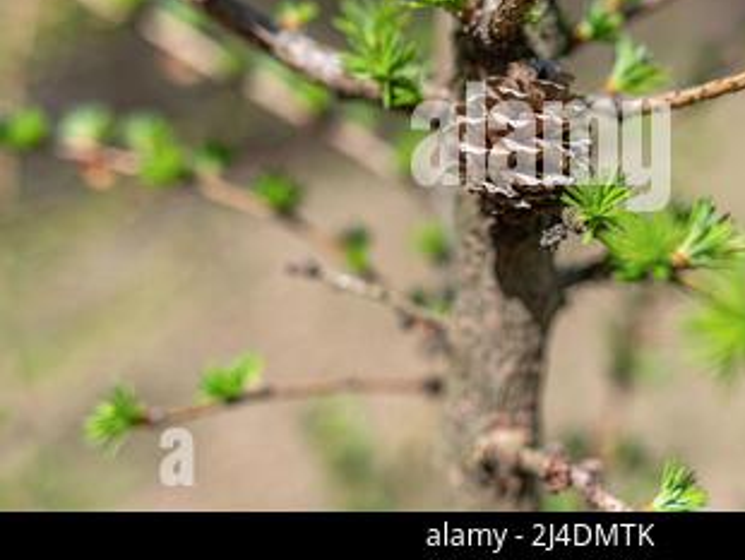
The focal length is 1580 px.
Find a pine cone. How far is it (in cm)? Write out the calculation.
Pixel: (520, 135)
Edges: (498, 203), (544, 63)
Apparent span = sqrt((544 - 498)^2 + (203 - 63)^2) = 147 px
Actual span ≈ 2.6 cm
Depth = focal length * actual span / apparent span = 1580 * 2.6 / 147 = 27.9 cm
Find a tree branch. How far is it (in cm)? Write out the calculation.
Pixel: (294, 397)
Edges: (135, 424), (440, 378)
Apparent span = sqrt((440 - 135)^2 + (424 - 378)^2) = 308 px
Actual span ≈ 6.9 cm
Depth = focal length * actual span / apparent span = 1580 * 6.9 / 308 = 35.4 cm
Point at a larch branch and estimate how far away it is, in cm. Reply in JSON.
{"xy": [215, 66], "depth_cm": 41.6}
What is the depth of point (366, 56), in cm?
29.3
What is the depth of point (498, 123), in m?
0.28
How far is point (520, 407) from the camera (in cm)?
33.3
